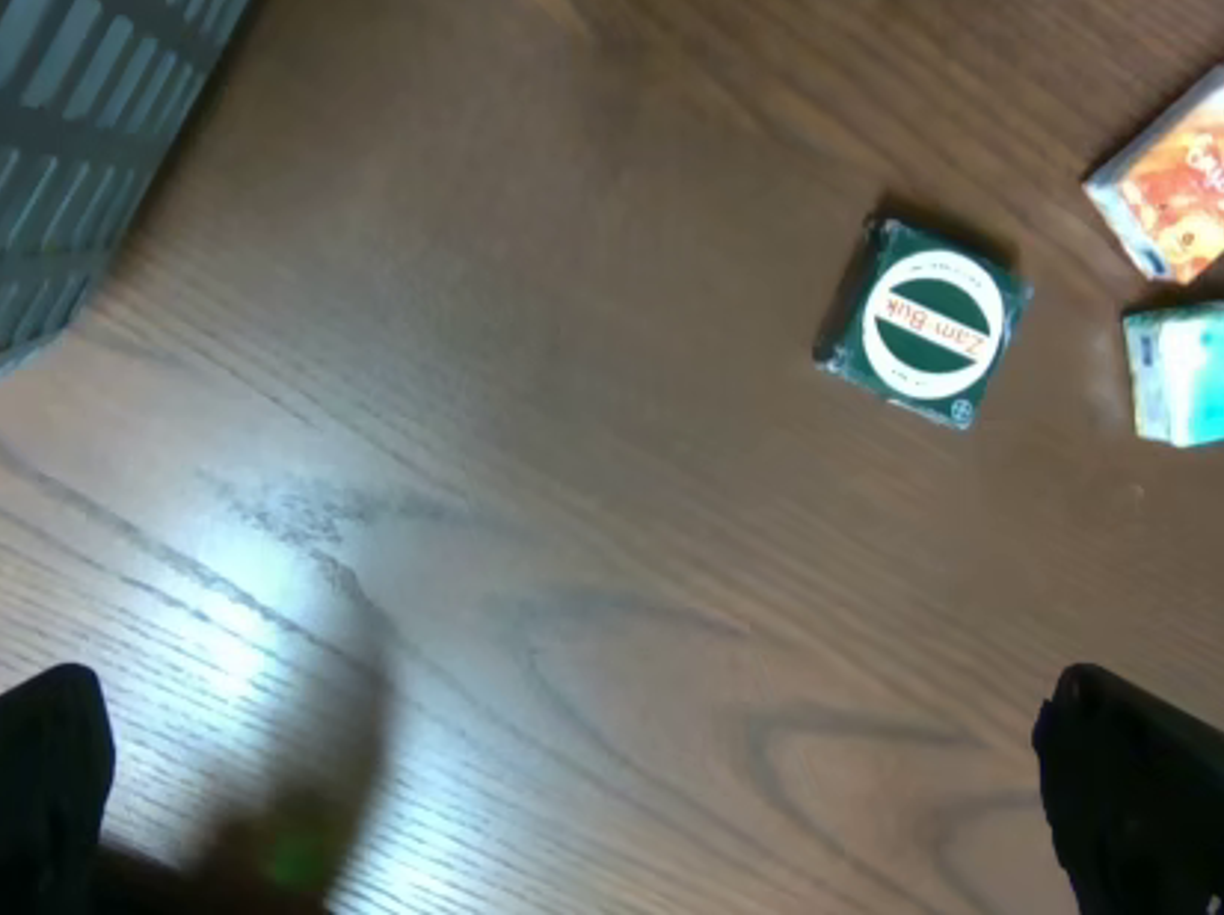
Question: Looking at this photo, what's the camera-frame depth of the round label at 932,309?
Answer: From the lens, the round label at 932,309 is about 0.36 m away.

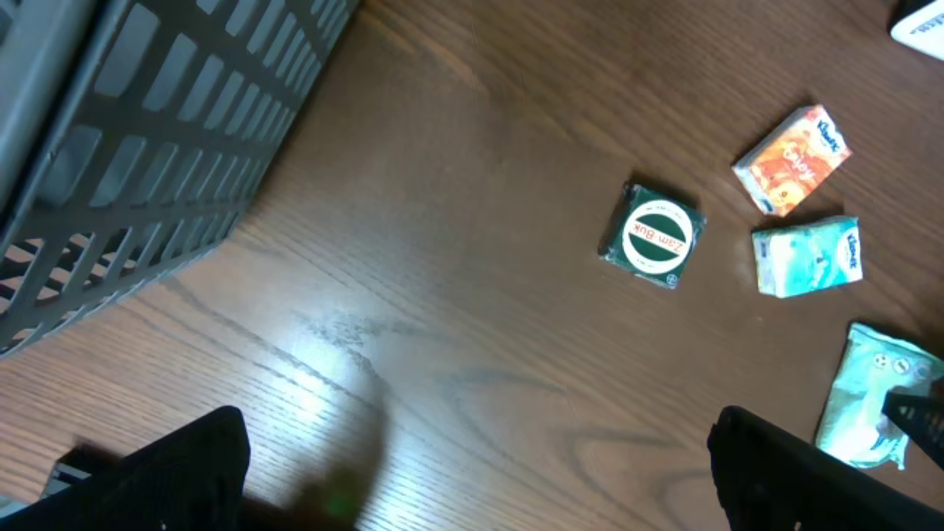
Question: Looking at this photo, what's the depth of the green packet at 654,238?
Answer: From the lens, the green packet at 654,238 is about 0.36 m away.

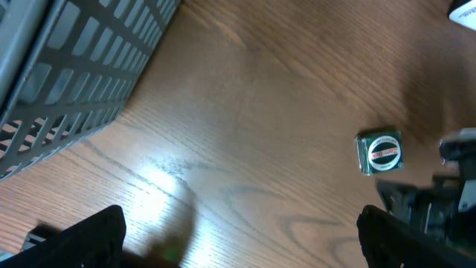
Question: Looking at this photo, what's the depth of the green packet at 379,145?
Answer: From the lens, the green packet at 379,145 is about 0.38 m away.

